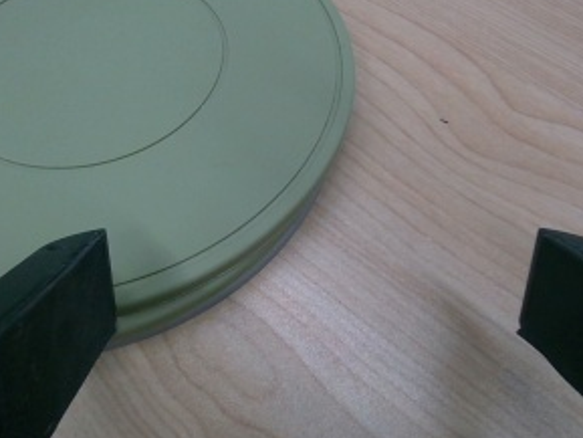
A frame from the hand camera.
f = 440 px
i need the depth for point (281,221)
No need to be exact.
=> 114 millimetres
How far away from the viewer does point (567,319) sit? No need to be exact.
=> 76 millimetres
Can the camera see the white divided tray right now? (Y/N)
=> N
